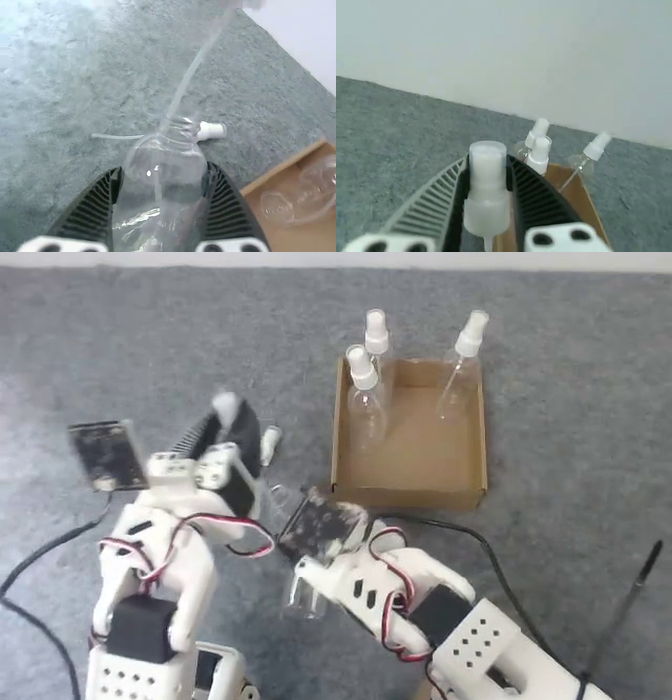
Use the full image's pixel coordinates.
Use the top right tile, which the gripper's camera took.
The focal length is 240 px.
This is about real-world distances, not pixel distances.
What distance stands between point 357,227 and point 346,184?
0.232 feet

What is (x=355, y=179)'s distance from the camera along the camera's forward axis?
14.02 inches

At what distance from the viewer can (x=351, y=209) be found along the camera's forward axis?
32.5 cm

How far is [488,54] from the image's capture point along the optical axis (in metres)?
0.524

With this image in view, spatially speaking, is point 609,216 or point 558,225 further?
point 609,216

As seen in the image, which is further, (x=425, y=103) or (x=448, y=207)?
(x=425, y=103)

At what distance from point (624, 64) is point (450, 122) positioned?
0.424 metres

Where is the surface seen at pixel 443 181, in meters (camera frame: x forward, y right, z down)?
(0.104, -0.026, 0.023)

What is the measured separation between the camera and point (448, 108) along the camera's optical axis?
56.2 centimetres

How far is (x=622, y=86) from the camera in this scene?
1.939ft

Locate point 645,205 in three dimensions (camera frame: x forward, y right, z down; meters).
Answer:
(0.511, 0.306, 0.168)

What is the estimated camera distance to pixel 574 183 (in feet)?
1.393

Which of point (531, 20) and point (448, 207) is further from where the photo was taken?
point (531, 20)

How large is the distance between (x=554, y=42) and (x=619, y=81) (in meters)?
0.200

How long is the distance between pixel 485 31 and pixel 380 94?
0.265 metres

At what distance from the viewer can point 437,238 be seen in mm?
77

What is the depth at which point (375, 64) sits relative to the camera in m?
0.551
